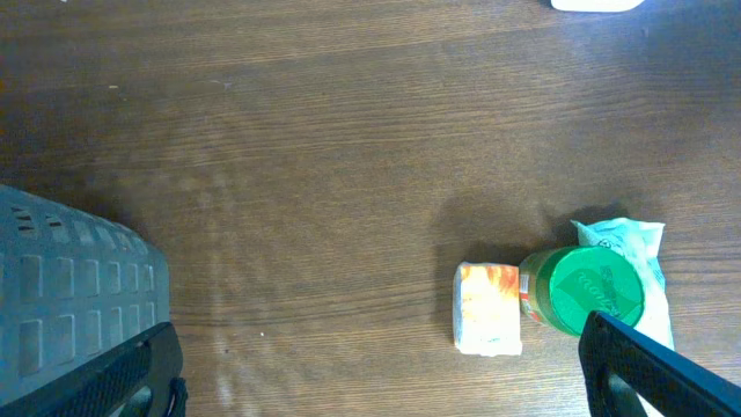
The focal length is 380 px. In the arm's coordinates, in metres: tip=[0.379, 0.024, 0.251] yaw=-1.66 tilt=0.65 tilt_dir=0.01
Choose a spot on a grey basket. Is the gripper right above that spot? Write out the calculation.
Grey basket: pixel (83, 273)
Spot straight below the gripper: (391, 298)
Offset right in the picture ≈ -0.195 m
Offset up in the picture ≈ 0.019 m
Picture right, in the arm's axes = (cos(yaw), sin(yaw)) = (cos(-1.66), sin(-1.66)) = (-0.089, -0.996)
Picture up, in the arm's axes = (-sin(yaw), cos(yaw)) = (0.996, -0.089)
Move = offset right · picture right + offset up · picture up = -0.195 · (-0.089, -0.996) + 0.019 · (0.996, -0.089) = (0.036, 0.193) m
Target = tip + move = (0.379, 0.024) + (0.036, 0.193) = (0.415, 0.217) m
Length of the move = √(0.036² + 0.193²) = 0.196 m
Lined up (within 0.02 m)? 0.196 ≥ 0.02, so no
